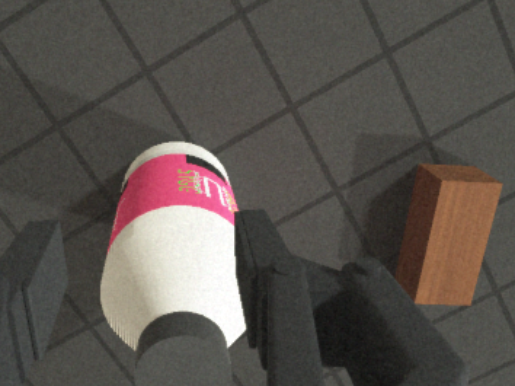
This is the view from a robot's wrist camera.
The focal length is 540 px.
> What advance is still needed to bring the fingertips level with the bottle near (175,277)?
approx. 4.2 cm
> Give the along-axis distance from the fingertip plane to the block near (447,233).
approx. 14.2 cm
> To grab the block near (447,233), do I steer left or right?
right
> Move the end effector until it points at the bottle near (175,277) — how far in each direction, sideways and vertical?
0.6 cm right and 3.5 cm down
